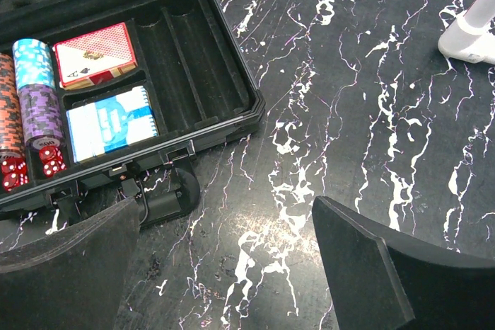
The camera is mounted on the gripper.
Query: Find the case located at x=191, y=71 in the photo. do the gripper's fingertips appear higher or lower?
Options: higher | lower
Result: lower
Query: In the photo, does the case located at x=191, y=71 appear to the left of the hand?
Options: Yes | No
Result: Yes
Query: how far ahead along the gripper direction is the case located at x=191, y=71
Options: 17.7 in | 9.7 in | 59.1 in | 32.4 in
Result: 9.7 in
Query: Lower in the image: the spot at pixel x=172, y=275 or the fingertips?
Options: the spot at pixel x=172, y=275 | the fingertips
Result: the spot at pixel x=172, y=275
